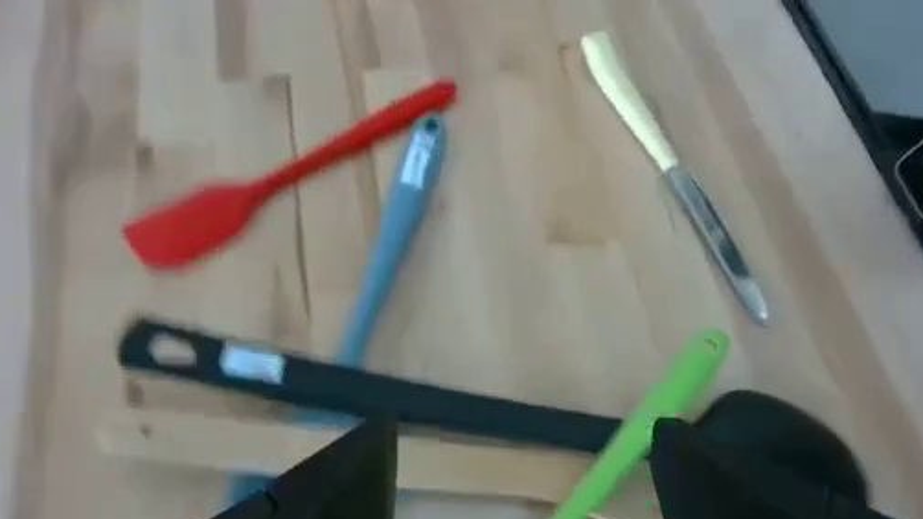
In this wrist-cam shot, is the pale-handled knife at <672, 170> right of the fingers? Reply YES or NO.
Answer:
YES
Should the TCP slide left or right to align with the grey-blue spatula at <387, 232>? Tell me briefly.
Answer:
Hmm, left.
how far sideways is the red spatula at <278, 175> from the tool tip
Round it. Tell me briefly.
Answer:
For the red spatula at <278, 175>: 5 inches left.
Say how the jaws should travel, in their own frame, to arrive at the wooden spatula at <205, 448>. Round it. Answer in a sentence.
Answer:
Using the gripper's own axes, the move from the fingertips to the wooden spatula at <205, 448> is 5 inches left, 3 inches down and 4 inches forward.
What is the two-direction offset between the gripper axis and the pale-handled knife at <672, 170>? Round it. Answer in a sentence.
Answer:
To line the gripper up with the pale-handled knife at <672, 170> in its own frame, it should move 4 inches right and 1 inch up.
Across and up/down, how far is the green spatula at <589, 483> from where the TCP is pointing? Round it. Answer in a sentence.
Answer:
The move is 2 inches right and 4 inches down.
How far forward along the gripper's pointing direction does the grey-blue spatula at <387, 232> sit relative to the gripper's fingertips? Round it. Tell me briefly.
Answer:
Still 8 inches.
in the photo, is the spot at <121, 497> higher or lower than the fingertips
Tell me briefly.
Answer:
In the photo, the spot at <121, 497> appears lower than the fingertips.
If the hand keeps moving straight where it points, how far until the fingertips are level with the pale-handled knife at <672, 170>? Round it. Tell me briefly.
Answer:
Around 11 inches to go.
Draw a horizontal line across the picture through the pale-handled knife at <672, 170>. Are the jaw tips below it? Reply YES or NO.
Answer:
YES.
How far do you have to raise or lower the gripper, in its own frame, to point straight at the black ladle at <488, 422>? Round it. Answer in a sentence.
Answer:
The up/down move of the end effector in its own frame that lines it up with the black ladle at <488, 422> is 3 inches down.
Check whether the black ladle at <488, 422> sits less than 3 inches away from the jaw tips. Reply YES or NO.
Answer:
NO
